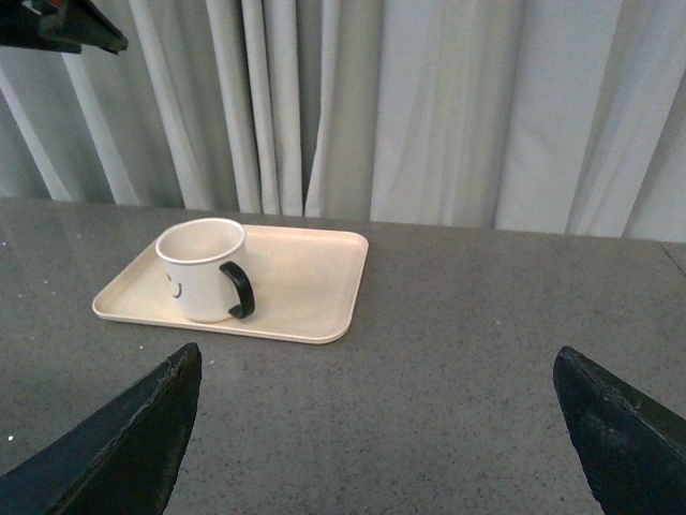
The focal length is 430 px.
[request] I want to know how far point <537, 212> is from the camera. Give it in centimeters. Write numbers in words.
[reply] sixty-one centimetres
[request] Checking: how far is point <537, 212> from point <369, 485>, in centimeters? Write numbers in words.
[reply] forty-six centimetres
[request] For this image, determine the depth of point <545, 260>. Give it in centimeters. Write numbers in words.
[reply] fifty-eight centimetres
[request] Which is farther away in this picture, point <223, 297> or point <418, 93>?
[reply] point <418, 93>
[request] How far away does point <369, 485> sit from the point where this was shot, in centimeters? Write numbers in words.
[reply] thirty-two centimetres
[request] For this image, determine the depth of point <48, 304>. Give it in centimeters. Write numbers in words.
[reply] fifty-two centimetres
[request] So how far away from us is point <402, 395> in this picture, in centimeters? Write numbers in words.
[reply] thirty-nine centimetres
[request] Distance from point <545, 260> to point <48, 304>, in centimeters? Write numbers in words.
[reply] sixty-four centimetres
